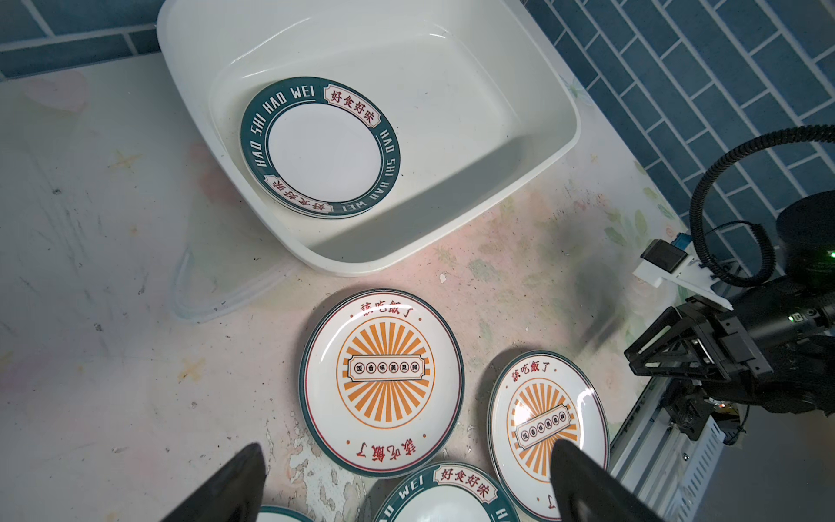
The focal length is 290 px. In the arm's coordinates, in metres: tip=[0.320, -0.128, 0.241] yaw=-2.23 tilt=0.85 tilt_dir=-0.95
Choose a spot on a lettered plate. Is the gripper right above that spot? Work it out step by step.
Lettered plate: pixel (381, 379)
Where the gripper would land: (339, 403)
Gap right in the image ~ 0.043 m
Gap up in the image ~ 0.022 m
Image right, in the arm's axes = (cos(yaw), sin(yaw)) = (cos(-2.23), sin(-2.23)) = (-0.612, -0.790)
Image up, in the arm's axes = (-sin(yaw), cos(yaw)) = (0.790, -0.612)
Move = gap right * image right + gap up * image up = 0.043 * (-0.612, -0.790) + 0.022 * (0.790, -0.612) = (-0.009, -0.047) m
Goal = tip + move = (0.320, -0.128) + (-0.009, -0.047) = (0.311, -0.175) m
Length of the move = sqrt((-0.009)**2 + (-0.047)**2) = 0.048 m
Lined up (within 0.02 m)? 0.048 >= 0.02, so no
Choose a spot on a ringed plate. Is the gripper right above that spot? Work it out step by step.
Ringed plate: pixel (450, 492)
Where the gripper would land: (339, 403)
Gap right in the image ~ 0.120 m
Gap up in the image ~ -0.082 m
Image right, in the arm's axes = (cos(yaw), sin(yaw)) = (cos(-2.23), sin(-2.23)) = (-0.612, -0.790)
Image up, in the arm's axes = (-sin(yaw), cos(yaw)) = (0.790, -0.612)
Move = gap right * image right + gap up * image up = 0.120 * (-0.612, -0.790) + (-0.082) * (0.790, -0.612) = (-0.138, -0.045) m
Goal = tip + move = (0.320, -0.128) + (-0.138, -0.045) = (0.182, -0.173) m
Length of the move = sqrt((-0.138)**2 + (-0.045)**2) = 0.145 m
Lined up (within 0.02 m)? 0.145 >= 0.02, so no
